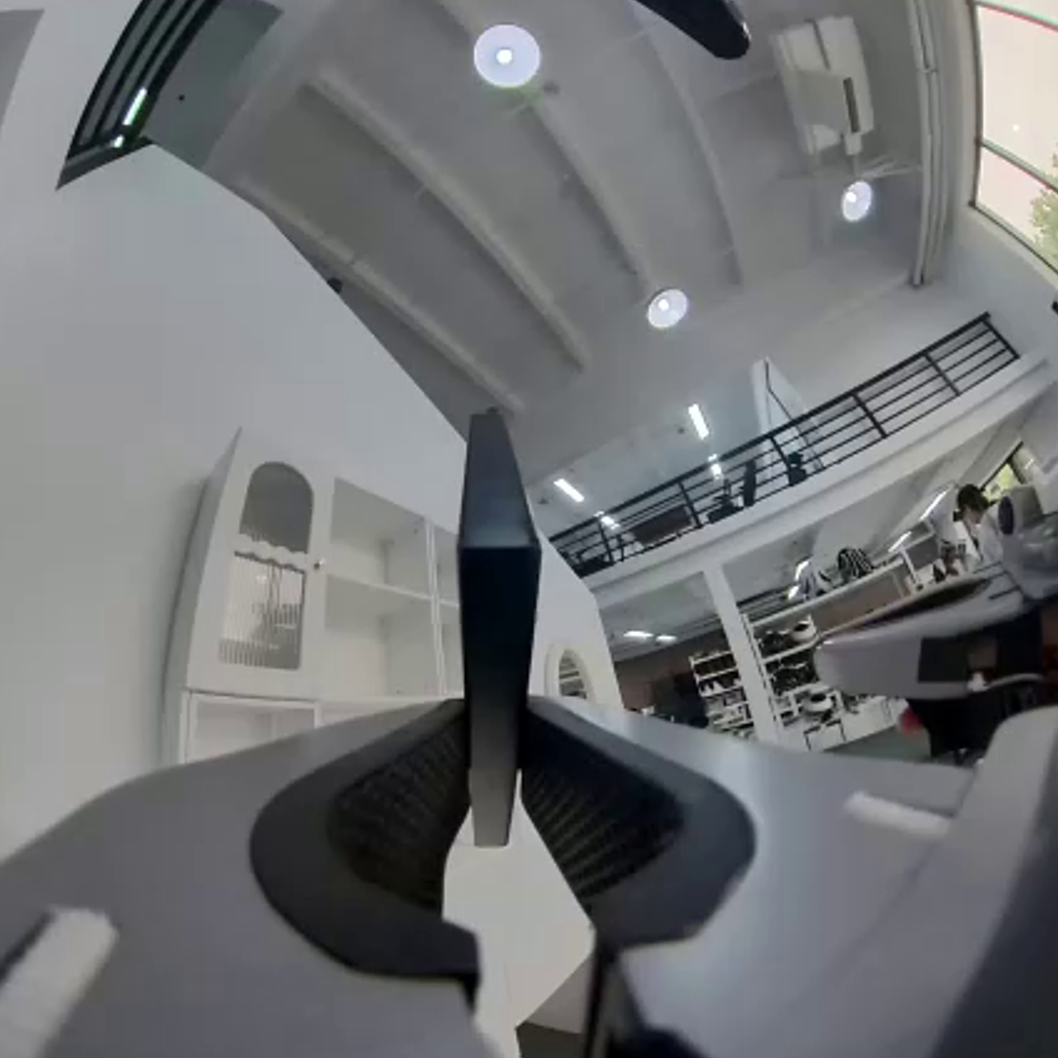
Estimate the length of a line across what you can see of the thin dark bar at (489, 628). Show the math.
Real span: about 1.7 cm
Edge pixels: (462, 628), (535, 628)
Span in pixels = 535 - 462 = 73 px
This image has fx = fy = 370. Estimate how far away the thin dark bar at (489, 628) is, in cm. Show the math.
Depth = focal length * real span / span in pixels = 370 * 1.7 / 73 = 8.6 cm
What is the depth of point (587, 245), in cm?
374.7
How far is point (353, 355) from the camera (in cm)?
175.4
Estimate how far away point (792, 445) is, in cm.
403.2
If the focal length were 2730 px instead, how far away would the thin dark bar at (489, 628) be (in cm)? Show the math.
Depth = focal length * real span / span in pixels = 2730 * 1.7 / 73 = 63.6 cm
